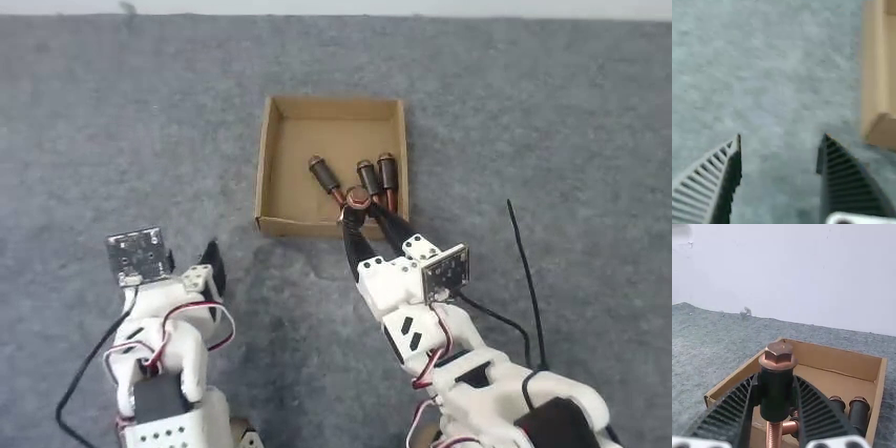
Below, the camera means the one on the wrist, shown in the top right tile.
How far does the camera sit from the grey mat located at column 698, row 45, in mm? about 221 mm
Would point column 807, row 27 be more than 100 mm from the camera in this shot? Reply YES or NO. YES
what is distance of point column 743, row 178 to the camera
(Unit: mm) about 174 mm
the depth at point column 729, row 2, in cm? about 24.4 cm
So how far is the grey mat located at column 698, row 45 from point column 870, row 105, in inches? about 5.5 in
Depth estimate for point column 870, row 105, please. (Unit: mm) about 178 mm
